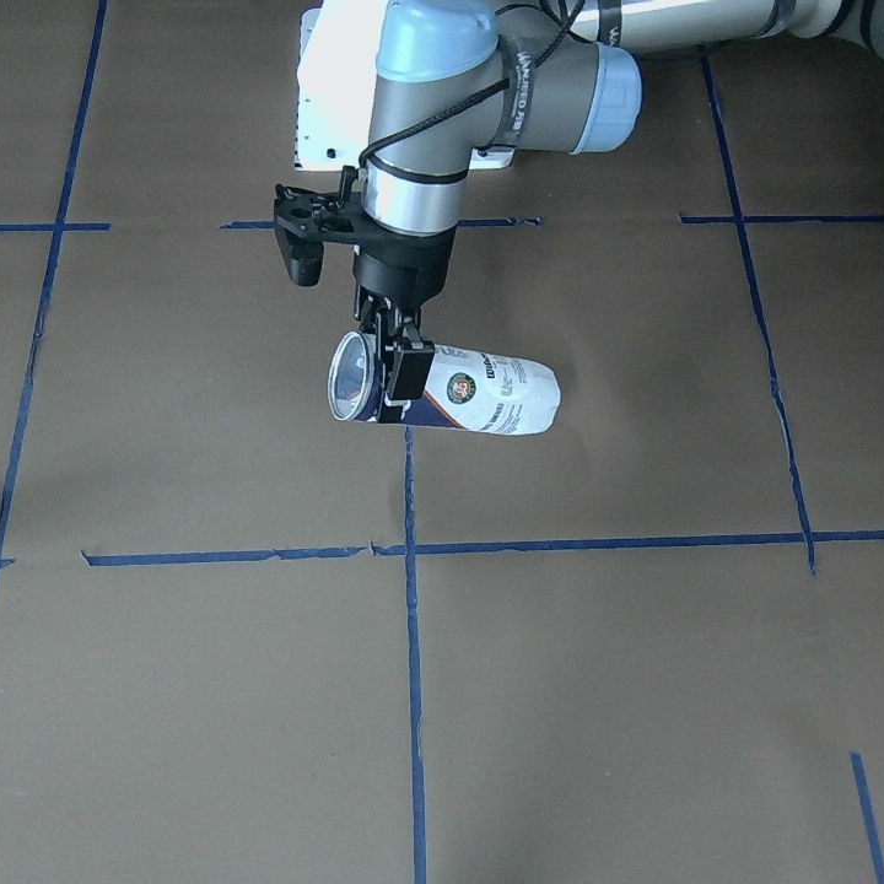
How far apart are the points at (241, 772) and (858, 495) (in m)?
0.66
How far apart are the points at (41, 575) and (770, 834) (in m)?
0.71
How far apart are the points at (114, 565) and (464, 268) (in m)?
0.49
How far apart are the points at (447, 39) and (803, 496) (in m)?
0.59
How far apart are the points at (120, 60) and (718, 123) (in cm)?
76.4
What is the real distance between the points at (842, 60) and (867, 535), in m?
0.68
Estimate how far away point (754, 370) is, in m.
0.94
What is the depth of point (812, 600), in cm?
83.6
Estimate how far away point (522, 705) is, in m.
0.78
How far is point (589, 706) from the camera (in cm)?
78.0
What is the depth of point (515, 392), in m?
0.78
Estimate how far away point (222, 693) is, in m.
0.77
